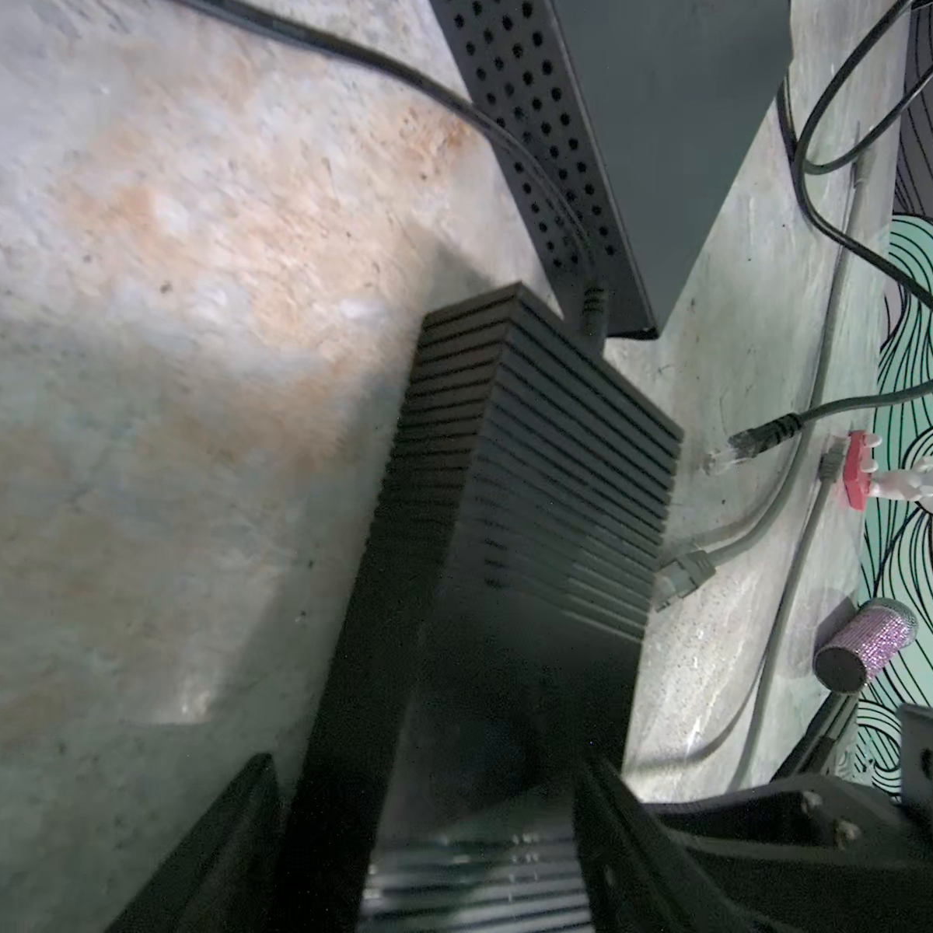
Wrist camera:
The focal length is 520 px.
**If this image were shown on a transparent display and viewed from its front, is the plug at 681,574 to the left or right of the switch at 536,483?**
Right

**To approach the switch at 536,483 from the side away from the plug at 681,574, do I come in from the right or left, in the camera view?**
Left

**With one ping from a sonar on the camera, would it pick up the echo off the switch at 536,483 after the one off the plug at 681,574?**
No

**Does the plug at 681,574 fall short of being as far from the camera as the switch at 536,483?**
No

